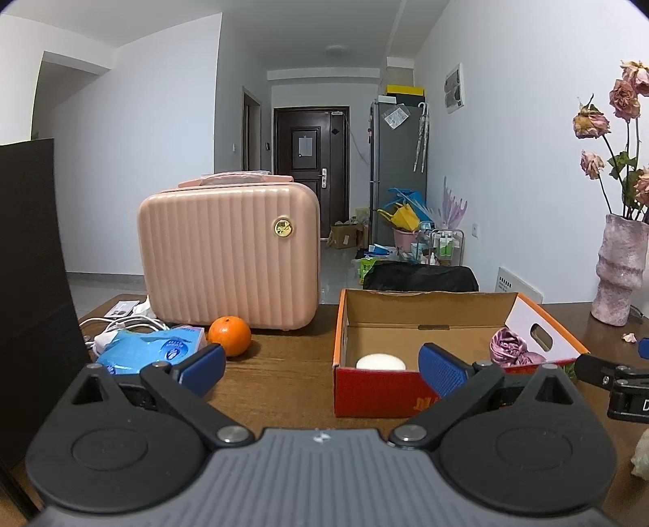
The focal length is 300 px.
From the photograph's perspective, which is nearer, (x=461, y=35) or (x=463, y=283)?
(x=463, y=283)

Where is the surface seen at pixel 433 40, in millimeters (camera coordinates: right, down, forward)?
(1024, -2145, 2073)

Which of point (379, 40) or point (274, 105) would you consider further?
point (274, 105)

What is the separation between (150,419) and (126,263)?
11.045 feet

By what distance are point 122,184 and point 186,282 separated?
9.326ft

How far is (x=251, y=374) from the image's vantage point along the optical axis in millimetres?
382

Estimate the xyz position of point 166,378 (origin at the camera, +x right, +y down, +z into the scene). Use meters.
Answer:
(-0.049, 0.034, 0.082)

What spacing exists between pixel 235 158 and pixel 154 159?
0.893m

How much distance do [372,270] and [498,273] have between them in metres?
0.743

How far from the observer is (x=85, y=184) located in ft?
8.109

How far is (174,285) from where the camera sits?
1.505 feet

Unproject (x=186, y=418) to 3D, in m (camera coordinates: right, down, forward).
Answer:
(-0.034, 0.036, 0.063)

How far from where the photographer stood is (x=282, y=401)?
1.089 feet

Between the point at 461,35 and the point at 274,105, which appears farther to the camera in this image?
the point at 274,105

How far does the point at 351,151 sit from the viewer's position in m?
4.388

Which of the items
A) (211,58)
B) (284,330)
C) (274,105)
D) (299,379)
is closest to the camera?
(299,379)

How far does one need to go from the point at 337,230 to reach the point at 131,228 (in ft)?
8.791

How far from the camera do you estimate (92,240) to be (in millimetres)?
2666

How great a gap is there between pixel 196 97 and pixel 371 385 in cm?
282.8

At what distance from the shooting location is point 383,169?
280.5 centimetres

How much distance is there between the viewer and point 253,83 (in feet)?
10.601

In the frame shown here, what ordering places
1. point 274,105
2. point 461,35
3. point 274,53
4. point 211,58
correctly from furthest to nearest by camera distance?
point 274,105 → point 274,53 → point 211,58 → point 461,35

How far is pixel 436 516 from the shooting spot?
1.36 inches
